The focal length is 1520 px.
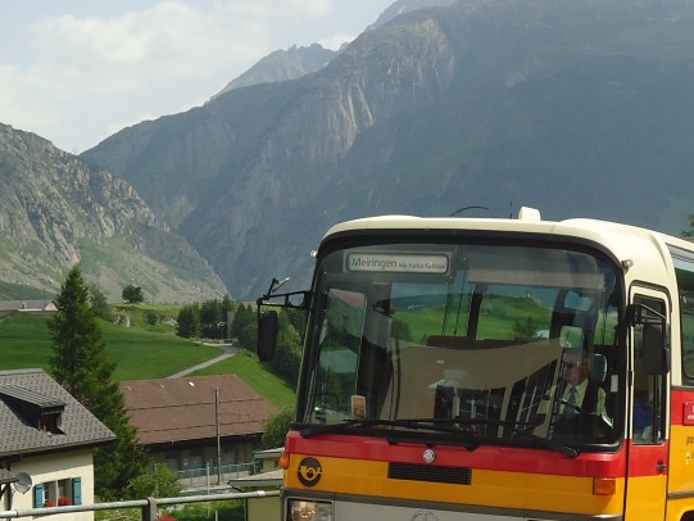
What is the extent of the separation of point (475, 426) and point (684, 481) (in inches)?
79.1

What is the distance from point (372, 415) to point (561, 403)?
133cm

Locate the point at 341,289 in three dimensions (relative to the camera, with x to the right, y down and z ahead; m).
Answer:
(-0.03, 0.21, 10.86)

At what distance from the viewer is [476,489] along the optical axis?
32.4 ft

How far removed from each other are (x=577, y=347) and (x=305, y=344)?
191cm

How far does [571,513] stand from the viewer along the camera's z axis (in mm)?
9686

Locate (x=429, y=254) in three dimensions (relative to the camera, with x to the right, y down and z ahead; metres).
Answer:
(0.58, -0.04, 10.61)

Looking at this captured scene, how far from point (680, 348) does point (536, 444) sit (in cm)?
188

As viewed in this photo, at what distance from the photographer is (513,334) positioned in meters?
10.1

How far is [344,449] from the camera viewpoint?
34.2ft

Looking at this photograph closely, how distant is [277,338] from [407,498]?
185cm

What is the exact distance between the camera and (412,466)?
10.1 m

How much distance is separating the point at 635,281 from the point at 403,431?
75.2 inches

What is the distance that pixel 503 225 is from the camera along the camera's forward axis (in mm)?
10424

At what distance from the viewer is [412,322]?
10.4 m

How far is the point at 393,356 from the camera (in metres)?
10.5

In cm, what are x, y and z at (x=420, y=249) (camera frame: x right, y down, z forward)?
(52, -8, 1065)

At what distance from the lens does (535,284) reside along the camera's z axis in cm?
1027
